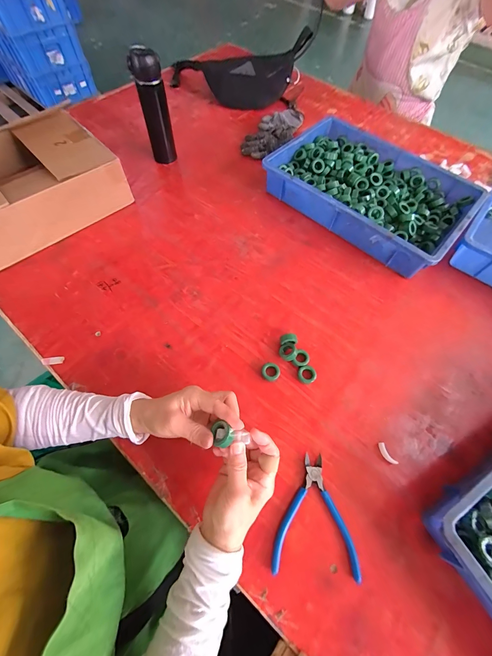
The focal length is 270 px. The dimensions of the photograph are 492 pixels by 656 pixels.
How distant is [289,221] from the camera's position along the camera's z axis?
637mm

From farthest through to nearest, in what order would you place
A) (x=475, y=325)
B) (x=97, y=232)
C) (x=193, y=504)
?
(x=97, y=232) > (x=475, y=325) > (x=193, y=504)

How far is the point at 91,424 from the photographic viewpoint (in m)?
0.370

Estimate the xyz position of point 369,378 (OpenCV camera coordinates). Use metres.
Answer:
(0.218, 0.089, 0.476)

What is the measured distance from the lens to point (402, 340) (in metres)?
0.508

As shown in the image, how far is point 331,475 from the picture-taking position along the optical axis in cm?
40.4

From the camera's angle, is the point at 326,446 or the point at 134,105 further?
the point at 134,105

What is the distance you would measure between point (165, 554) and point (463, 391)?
54.3 centimetres

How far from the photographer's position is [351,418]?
1.449 feet

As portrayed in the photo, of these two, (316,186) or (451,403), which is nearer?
(451,403)

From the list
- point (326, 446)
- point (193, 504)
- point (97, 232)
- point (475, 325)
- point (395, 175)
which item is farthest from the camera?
point (395, 175)

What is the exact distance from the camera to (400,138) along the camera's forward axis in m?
0.817

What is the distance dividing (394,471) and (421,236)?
0.479 meters

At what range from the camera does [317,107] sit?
0.881 m

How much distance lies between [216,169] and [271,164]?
17.0 centimetres

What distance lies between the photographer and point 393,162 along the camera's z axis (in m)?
0.669

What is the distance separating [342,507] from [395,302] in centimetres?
38.3

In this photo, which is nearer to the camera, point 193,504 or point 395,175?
point 193,504

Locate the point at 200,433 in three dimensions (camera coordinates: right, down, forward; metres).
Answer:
(-0.055, 0.128, 0.327)

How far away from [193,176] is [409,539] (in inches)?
32.67

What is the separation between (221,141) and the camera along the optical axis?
2.578 ft

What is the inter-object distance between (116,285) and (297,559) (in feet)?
1.781

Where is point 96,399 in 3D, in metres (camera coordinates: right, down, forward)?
(-0.210, 0.101, 0.380)
